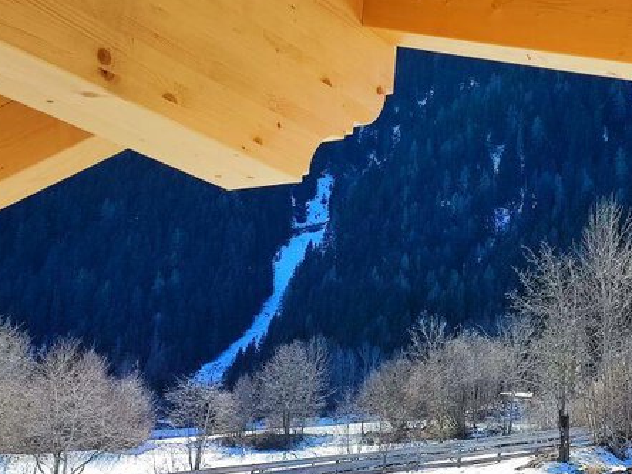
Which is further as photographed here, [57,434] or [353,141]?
[353,141]

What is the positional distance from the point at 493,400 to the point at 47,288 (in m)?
40.9

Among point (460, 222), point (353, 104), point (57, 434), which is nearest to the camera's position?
point (353, 104)

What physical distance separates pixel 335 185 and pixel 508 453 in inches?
2107

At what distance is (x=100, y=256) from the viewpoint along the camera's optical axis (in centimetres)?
7013

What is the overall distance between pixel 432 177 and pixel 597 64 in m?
63.1

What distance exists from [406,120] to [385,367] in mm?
42363

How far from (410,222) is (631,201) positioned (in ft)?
57.6

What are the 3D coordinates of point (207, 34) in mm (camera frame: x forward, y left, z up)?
(1534, 155, 295)

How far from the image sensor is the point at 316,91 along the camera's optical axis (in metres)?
1.76

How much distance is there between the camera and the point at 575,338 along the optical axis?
1719 centimetres

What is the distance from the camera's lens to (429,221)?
58.8 metres

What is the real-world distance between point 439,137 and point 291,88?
67495 millimetres

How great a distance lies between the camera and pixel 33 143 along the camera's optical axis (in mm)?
2001

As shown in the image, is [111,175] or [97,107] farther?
[111,175]

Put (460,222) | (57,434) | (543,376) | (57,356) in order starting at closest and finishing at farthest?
(543,376)
(57,434)
(57,356)
(460,222)

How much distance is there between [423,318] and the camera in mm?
44112

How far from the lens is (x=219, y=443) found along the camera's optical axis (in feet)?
114

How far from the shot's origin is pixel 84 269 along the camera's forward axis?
66290 mm

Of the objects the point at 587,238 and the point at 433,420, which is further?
the point at 433,420

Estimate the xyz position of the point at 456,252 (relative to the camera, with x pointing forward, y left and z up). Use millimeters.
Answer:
(53432, -7363, -829)

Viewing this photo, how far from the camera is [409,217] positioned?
197ft

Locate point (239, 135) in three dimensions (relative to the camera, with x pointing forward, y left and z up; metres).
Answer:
(1.58, 0.11, 0.15)
